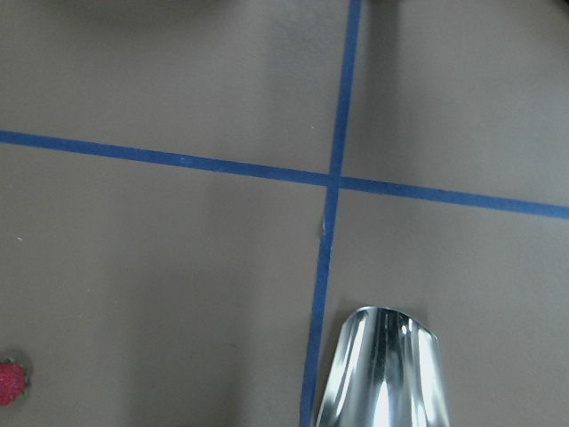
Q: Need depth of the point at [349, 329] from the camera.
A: Depth: 31.9 centimetres.
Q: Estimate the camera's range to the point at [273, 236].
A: Close to 32.9 centimetres.
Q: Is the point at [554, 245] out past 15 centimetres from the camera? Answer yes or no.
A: yes
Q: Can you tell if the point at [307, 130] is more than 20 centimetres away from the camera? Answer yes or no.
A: yes
